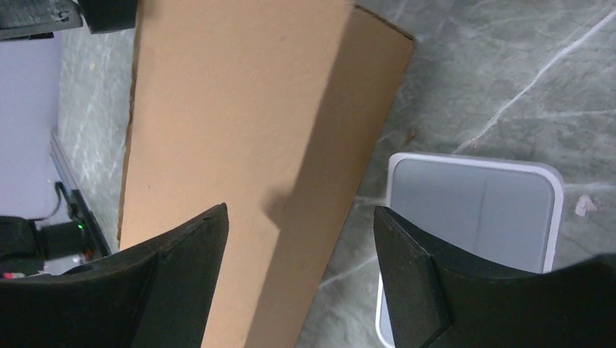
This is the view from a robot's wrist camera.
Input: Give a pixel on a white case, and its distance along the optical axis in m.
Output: (471,210), 0.132 meters
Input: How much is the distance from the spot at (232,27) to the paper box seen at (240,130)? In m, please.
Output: Close to 0.054 meters.
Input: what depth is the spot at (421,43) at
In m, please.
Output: Depth: 0.161 meters.
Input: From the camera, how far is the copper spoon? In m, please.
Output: I don't see any copper spoon in this image.
